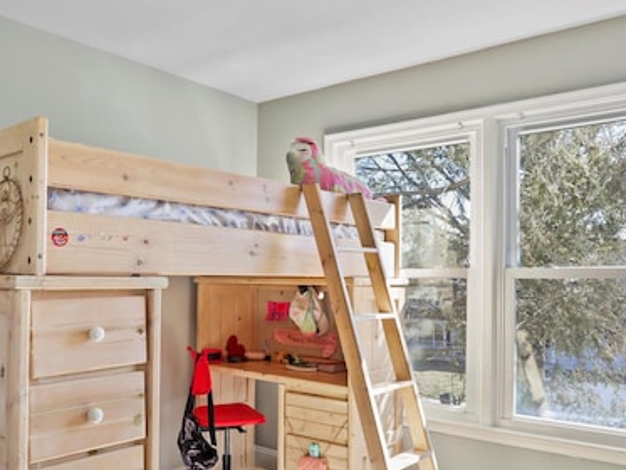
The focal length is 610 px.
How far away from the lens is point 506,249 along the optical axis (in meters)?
3.20

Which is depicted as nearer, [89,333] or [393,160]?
[89,333]

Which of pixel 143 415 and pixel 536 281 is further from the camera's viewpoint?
pixel 536 281

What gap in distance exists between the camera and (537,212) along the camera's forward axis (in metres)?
3.16

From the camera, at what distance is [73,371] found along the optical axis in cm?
175

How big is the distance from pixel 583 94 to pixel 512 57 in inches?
16.9

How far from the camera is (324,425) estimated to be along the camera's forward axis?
301cm

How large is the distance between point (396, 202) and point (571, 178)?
2.78 ft

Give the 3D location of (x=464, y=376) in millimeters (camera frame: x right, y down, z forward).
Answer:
(806, 767, 3306)

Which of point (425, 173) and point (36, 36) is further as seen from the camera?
point (425, 173)

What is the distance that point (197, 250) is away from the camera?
2.13 m

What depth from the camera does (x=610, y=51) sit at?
116 inches

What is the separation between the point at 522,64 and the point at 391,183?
94cm

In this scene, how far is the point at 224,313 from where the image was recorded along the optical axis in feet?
12.4

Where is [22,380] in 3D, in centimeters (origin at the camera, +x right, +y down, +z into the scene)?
(-81, 41, 162)

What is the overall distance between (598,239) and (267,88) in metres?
2.09

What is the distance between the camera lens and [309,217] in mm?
2645

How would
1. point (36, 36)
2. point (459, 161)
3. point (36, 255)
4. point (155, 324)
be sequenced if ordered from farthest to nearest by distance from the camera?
point (459, 161) → point (36, 36) → point (155, 324) → point (36, 255)

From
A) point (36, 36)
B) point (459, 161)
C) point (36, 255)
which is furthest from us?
point (459, 161)

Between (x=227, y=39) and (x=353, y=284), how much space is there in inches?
54.6

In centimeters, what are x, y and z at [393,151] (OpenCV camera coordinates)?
(47, -48, 370)

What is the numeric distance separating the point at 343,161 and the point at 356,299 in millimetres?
1068

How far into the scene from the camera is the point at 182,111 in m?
3.66
